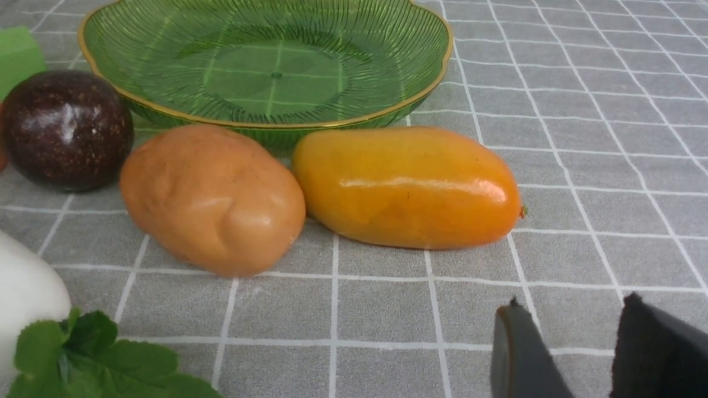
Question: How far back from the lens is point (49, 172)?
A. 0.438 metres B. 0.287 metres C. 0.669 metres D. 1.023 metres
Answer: B. 0.287 metres

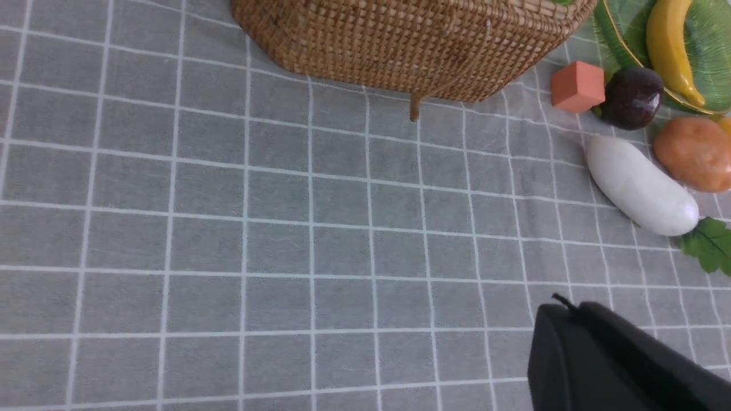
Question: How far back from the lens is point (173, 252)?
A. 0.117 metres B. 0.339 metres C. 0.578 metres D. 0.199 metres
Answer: B. 0.339 metres

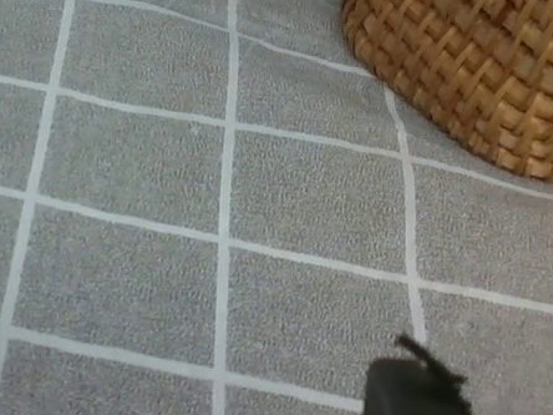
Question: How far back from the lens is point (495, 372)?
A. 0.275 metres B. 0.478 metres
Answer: A. 0.275 metres

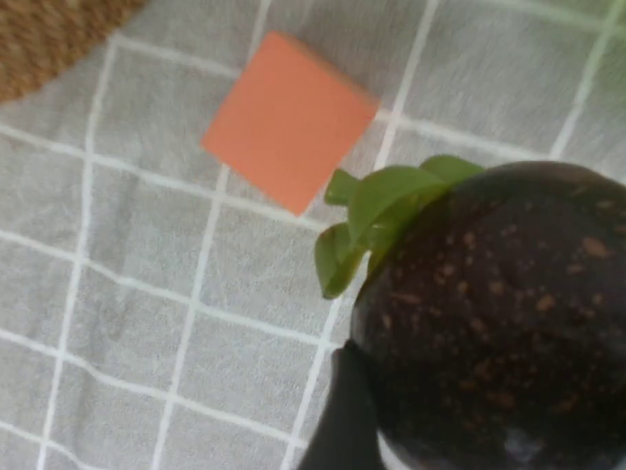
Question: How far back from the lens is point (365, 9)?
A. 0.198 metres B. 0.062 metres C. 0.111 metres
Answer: A. 0.198 metres

